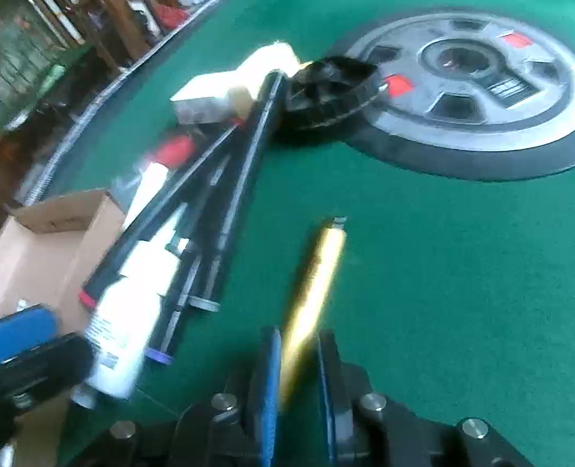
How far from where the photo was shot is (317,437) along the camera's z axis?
115 mm

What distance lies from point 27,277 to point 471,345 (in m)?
0.358

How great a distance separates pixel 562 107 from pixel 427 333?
17.0cm

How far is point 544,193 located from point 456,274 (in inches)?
2.60

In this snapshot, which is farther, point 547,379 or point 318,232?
point 318,232

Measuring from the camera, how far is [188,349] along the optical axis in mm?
161

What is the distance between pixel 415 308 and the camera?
0.424 feet

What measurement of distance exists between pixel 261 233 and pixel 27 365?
0.434 feet

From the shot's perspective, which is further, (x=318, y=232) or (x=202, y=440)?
(x=318, y=232)

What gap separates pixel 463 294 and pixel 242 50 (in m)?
0.346

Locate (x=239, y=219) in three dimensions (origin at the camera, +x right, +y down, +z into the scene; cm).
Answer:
(-2.5, -0.8, 17.6)

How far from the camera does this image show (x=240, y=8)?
1.527ft

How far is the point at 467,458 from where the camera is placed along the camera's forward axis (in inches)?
1.99

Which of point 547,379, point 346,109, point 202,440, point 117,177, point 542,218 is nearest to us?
point 202,440

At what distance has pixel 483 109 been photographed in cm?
16.9

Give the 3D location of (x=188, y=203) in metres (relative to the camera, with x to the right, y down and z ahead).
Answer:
(-0.059, -0.018, 0.195)

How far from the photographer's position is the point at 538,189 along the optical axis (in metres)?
0.131

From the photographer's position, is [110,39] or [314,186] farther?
[110,39]

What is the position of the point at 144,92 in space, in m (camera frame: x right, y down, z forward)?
(-0.193, -0.191, 0.397)

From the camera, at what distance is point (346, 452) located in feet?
0.203

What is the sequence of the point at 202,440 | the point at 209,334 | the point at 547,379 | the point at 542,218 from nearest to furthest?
the point at 202,440
the point at 547,379
the point at 542,218
the point at 209,334

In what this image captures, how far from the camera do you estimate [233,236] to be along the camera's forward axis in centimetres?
17.3

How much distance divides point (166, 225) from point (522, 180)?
0.627 ft
